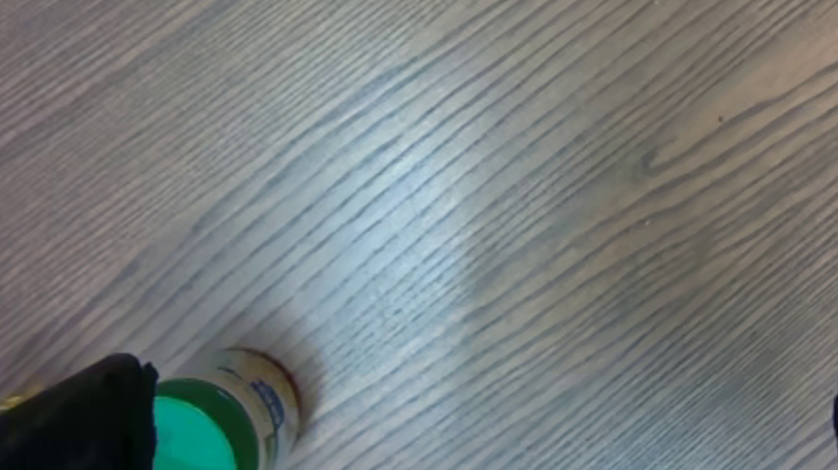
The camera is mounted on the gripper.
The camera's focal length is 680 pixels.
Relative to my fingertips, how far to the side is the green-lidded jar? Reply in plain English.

I need to move sideways to line up with the green-lidded jar, and the move is 11.7cm left.

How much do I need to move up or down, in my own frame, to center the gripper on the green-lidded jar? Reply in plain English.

On the wrist cam picture, the green-lidded jar is away from where the fingers aim, vertically, by 14.1cm down.

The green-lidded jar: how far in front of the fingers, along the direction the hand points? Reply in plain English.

The fingertips would draw level with the green-lidded jar after a forward move of 13.4cm.

